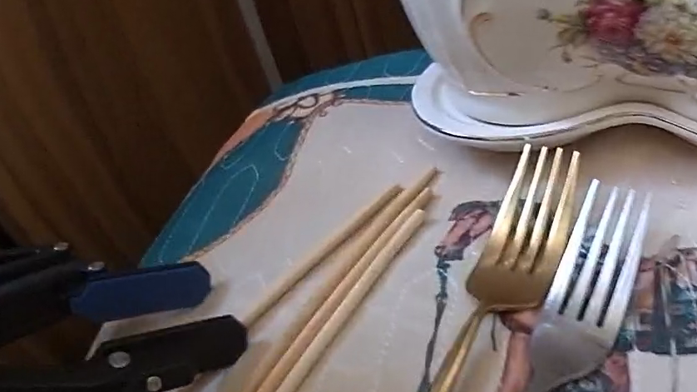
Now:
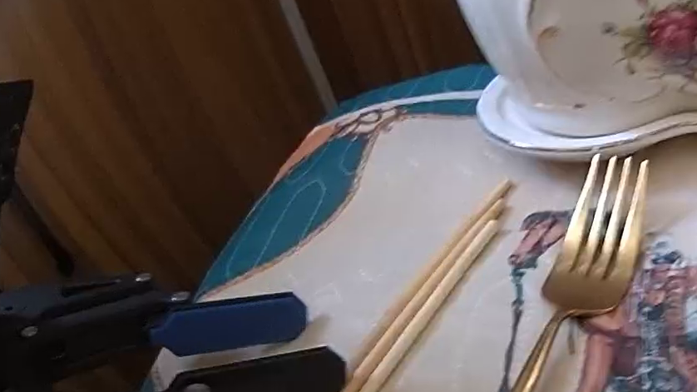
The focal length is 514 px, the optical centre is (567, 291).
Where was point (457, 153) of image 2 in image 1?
[389, 140]
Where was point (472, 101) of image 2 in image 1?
[408, 86]
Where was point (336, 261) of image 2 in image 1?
[264, 250]
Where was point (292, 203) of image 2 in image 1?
[225, 189]
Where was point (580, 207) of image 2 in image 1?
[509, 198]
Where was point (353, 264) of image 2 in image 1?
[281, 252]
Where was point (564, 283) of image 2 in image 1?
[489, 276]
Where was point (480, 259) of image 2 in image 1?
[405, 249]
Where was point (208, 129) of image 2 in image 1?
[152, 110]
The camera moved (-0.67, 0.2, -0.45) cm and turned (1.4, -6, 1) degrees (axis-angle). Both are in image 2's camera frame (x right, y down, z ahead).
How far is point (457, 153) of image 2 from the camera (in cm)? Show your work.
Match in image 1: (389, 140)
Lens distortion: too large to triangulate
Depth by eye ≈ 22.8 cm
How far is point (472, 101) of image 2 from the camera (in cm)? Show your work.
Match in image 1: (408, 86)
Lens distortion: too large to triangulate
Depth by eye ≈ 25.8 cm
